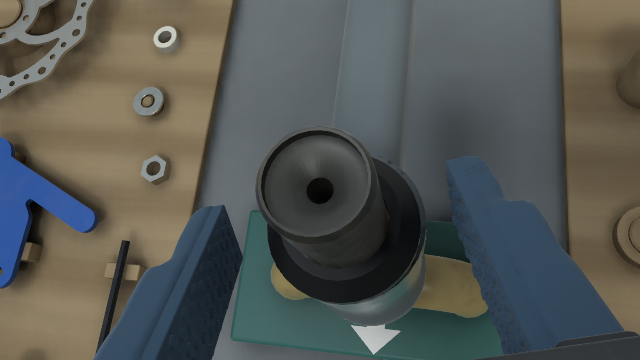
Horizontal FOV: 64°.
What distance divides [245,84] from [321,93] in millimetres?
59

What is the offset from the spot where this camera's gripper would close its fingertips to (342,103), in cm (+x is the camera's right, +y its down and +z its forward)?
(0.3, -3.9, 4.3)

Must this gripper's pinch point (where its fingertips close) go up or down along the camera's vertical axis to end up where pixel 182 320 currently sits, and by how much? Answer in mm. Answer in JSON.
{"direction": "down", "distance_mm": 21}

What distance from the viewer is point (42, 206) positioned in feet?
1.138

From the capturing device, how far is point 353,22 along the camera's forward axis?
0.207m

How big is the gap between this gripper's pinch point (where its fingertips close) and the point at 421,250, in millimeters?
28

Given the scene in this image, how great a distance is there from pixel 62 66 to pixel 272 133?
185 millimetres

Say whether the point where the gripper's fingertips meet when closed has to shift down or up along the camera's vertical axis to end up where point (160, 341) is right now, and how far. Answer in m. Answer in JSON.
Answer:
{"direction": "down", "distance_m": 0.023}

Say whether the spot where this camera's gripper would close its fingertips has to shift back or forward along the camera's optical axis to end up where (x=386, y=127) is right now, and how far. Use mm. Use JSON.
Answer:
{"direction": "forward", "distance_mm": 36}

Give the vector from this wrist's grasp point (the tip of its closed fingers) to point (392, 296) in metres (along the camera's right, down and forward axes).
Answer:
(0.019, 0.030, 0.022)

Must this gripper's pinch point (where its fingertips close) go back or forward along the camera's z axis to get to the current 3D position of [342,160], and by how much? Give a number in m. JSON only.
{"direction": "back", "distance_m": 0.032}

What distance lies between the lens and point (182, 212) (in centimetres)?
34.3

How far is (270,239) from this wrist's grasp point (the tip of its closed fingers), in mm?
23

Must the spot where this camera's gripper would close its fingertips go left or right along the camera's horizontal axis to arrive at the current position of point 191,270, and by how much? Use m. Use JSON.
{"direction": "left", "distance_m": 0.036}

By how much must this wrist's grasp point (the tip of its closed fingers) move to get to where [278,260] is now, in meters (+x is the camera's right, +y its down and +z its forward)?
(-0.018, 0.015, 0.000)

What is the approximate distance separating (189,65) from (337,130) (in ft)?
0.953

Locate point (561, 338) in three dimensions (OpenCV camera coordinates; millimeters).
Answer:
(37, 24, 77)

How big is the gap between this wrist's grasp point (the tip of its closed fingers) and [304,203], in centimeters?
3.2

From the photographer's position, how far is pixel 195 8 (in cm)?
39.7

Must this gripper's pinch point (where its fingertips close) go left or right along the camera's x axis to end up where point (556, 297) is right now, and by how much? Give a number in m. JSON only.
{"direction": "right", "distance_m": 0.034}
